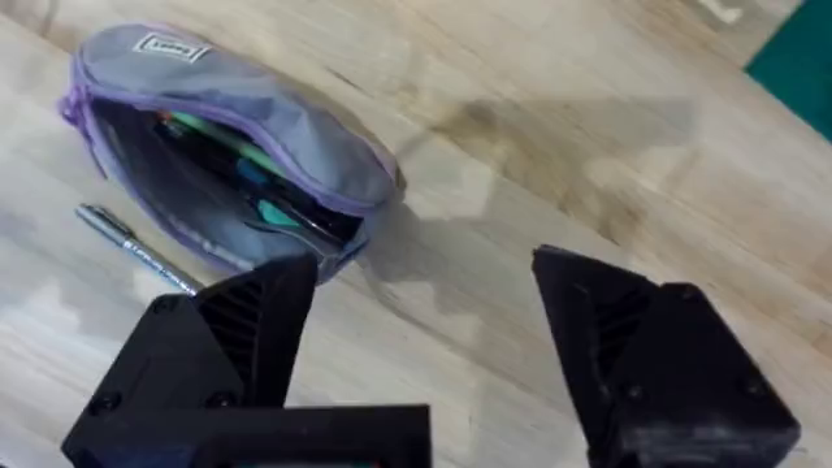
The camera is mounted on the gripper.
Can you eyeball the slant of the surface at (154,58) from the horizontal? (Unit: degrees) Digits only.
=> 51
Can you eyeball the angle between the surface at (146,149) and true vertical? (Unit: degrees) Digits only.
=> 1
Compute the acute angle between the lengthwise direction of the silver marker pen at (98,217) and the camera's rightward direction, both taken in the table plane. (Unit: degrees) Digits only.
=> 38
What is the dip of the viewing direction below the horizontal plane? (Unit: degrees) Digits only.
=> 77
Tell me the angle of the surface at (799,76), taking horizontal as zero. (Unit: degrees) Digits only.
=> 2
